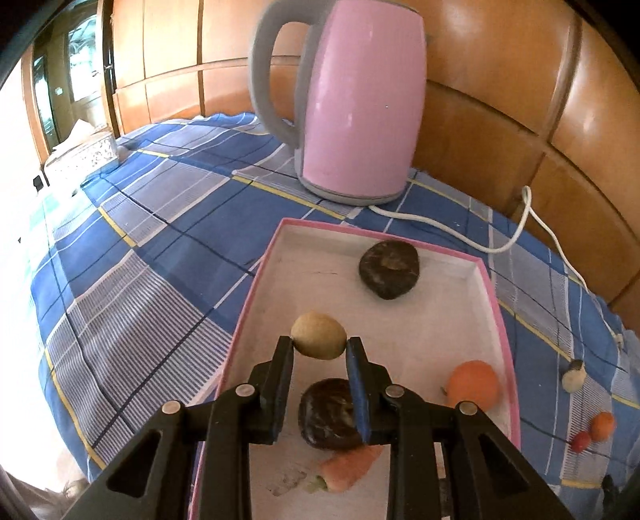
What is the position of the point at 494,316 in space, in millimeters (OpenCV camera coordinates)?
(143, 30, 160)

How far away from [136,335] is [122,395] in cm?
5.0

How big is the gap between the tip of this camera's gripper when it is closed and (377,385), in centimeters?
5.5

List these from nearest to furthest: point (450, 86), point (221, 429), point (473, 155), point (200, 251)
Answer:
point (221, 429) < point (200, 251) < point (450, 86) < point (473, 155)

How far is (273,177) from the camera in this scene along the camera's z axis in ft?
0.986

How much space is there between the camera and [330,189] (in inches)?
10.27

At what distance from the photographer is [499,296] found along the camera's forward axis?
0.687 feet

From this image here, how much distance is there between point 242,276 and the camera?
19.9 cm

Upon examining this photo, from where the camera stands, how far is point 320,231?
203 mm

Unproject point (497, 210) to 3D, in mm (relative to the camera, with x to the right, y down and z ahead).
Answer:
(315, -120, 335)

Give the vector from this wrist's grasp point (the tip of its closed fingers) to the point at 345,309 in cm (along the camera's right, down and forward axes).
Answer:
(2.1, -1.2, 5.2)

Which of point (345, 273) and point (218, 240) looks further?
point (218, 240)

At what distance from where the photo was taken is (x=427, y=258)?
0.203 meters

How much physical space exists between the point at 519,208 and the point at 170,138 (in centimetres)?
72.3

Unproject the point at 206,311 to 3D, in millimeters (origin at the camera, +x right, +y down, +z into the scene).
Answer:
(-86, 25, 175)

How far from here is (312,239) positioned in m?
0.206

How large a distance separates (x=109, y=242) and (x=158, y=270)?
4.27 inches

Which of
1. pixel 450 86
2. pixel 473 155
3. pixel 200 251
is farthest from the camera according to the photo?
pixel 473 155

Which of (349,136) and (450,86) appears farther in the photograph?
(450,86)

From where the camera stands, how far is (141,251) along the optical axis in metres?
0.208

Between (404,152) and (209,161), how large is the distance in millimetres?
288

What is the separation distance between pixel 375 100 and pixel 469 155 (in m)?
0.232

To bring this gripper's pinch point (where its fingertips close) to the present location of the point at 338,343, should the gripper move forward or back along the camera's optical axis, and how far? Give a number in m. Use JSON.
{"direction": "back", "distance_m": 0.019}

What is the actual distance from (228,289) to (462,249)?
247mm

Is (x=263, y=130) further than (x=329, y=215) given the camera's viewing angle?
Yes

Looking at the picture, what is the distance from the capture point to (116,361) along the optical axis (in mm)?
133

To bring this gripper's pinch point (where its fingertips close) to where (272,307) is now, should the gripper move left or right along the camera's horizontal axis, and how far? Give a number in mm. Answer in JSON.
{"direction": "left", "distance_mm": 33}
